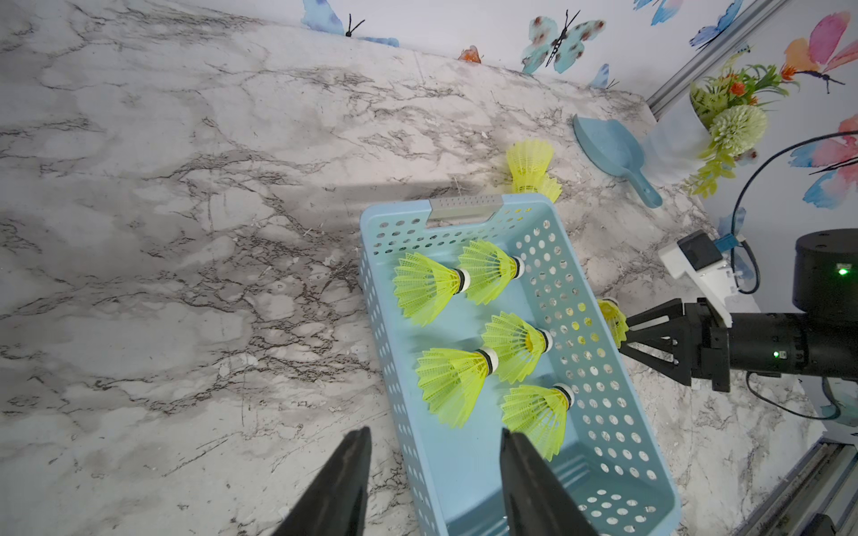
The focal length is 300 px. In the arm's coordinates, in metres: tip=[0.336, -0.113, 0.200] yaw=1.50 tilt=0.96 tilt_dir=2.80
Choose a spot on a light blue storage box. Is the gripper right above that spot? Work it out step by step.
Light blue storage box: at (464, 464)
Where the gripper would land: (352, 432)
Error right in the picture ≈ 0.103 m
Error up in the picture ≈ -0.026 m
Picture right, in the arm's axes = (cos(yaw), sin(yaw)) = (cos(1.50), sin(1.50)) = (0.071, 0.997)
Picture up, in the arm's axes = (-sin(yaw), cos(yaw)) = (-0.997, 0.071)
Move = error right × picture right + error up × picture up = 0.103 × (0.071, 0.997) + (-0.026) × (-0.997, 0.071) = (0.033, 0.101) m
Target = tip + move = (0.336, -0.113) + (0.033, 0.101) = (0.369, -0.012) m
Length of the move = √(0.033² + 0.101²) = 0.106 m
Lined up (within 0.02 m)? 0.106 ≥ 0.02, so no
